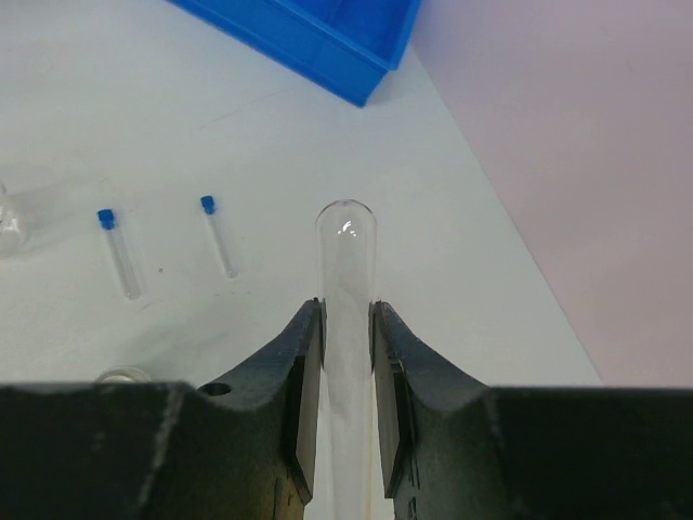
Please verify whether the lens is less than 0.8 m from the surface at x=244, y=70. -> Yep.
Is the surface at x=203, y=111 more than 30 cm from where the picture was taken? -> Yep.
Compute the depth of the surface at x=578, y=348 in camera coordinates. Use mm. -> 593 mm.
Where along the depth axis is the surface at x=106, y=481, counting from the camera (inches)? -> 1.2 in.
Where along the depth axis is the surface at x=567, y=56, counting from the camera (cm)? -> 45.7 cm.
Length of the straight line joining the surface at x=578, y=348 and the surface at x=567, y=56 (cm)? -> 38.0 cm.
